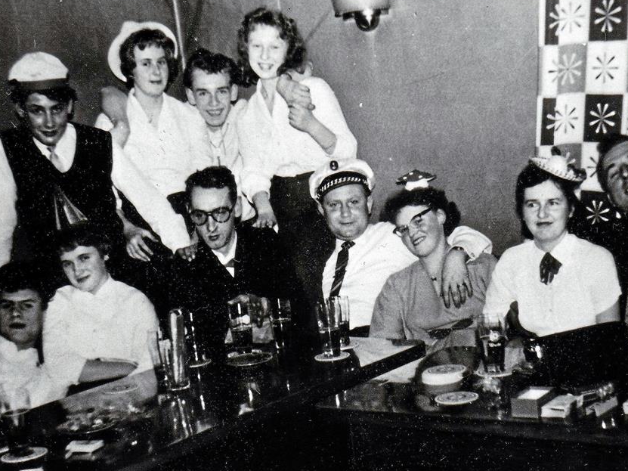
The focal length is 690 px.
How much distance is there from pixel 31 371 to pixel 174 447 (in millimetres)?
1319

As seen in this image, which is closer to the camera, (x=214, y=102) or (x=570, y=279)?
(x=570, y=279)

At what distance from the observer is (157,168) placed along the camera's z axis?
3.36 metres

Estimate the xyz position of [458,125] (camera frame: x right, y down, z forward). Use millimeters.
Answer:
(648, -492, 3053)

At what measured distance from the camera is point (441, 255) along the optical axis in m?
3.11

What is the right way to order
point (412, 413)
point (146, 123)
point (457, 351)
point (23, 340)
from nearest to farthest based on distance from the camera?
point (412, 413) < point (457, 351) < point (23, 340) < point (146, 123)

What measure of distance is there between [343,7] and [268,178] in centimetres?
94

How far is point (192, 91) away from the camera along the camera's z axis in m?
3.49

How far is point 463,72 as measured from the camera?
2.99 meters

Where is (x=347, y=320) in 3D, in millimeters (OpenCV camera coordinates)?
(126, 323, 2604)

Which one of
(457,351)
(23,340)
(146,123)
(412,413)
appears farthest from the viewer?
(146,123)

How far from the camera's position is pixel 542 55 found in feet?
8.93

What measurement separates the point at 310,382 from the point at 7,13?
1.83 metres

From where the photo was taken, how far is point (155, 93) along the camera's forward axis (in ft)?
10.9

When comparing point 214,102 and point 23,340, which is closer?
point 23,340

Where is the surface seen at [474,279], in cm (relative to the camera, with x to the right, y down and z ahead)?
(71, 19, 302)

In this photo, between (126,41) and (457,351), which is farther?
(126,41)

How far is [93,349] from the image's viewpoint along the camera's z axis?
9.87 ft

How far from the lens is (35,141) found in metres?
2.83

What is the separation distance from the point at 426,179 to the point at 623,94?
0.93 meters

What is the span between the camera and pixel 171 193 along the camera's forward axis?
340 centimetres

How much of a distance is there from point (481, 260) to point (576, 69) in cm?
89

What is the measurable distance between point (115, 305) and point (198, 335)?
0.39 meters
